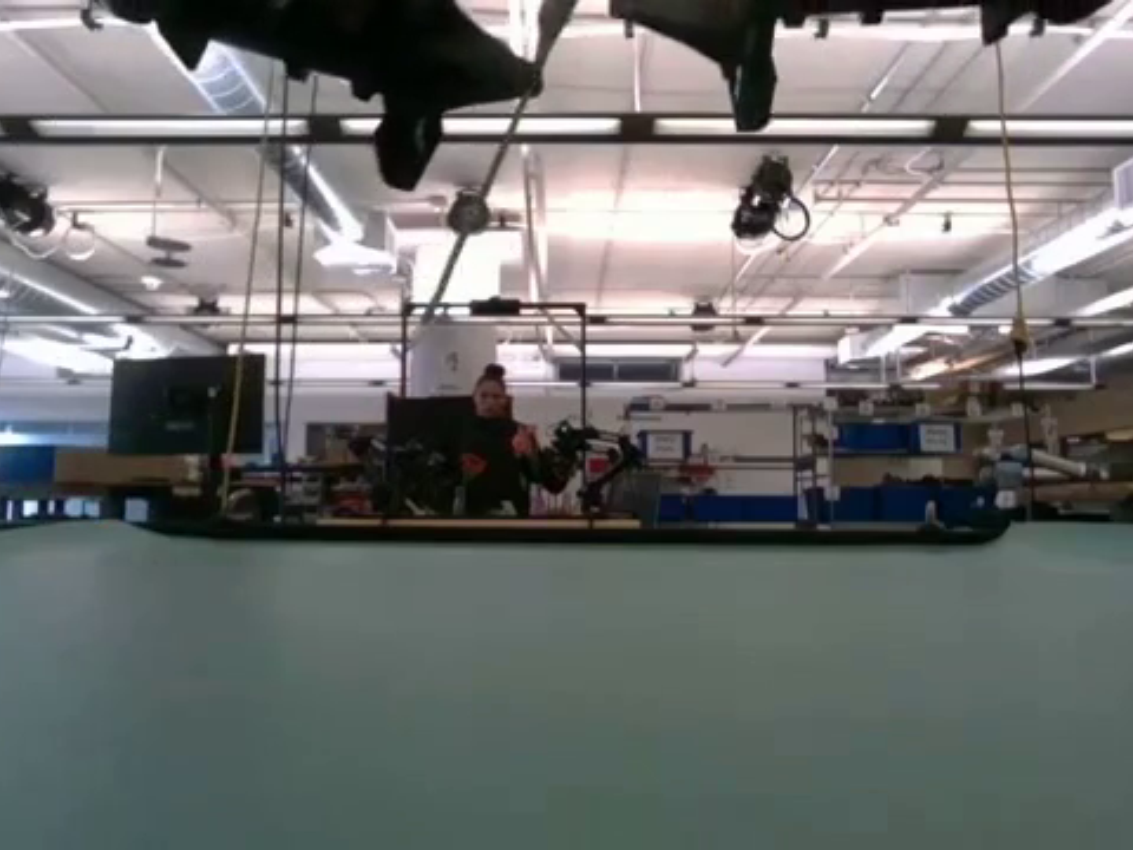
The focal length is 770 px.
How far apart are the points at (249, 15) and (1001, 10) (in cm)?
40.1
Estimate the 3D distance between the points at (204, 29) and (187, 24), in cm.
0.9
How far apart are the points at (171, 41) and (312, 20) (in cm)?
8.7
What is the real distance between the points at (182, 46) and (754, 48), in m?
0.33
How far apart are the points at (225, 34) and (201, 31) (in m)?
0.02
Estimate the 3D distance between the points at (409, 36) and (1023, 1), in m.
0.31
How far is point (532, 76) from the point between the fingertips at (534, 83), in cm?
0.5
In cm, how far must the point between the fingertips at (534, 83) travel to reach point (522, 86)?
0.9
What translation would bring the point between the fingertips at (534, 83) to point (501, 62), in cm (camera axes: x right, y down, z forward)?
-1.8, -0.8, -0.9
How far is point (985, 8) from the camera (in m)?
0.41
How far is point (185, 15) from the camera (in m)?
0.44
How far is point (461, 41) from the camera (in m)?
0.43
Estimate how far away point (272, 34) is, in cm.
43.2
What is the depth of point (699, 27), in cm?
42.8
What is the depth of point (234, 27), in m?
0.44
